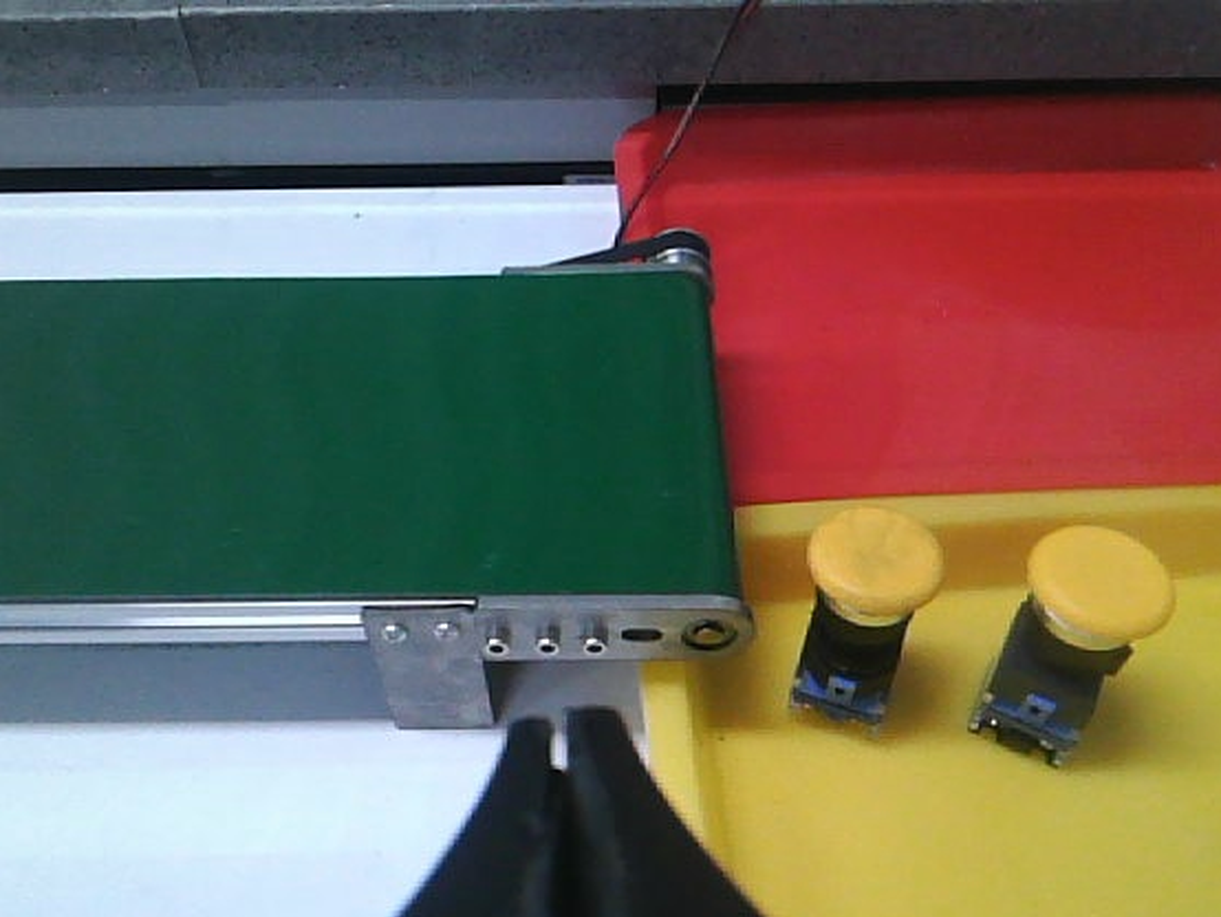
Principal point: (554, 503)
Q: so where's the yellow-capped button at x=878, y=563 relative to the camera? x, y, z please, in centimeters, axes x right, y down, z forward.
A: (9.1, 1.7, 30.7)
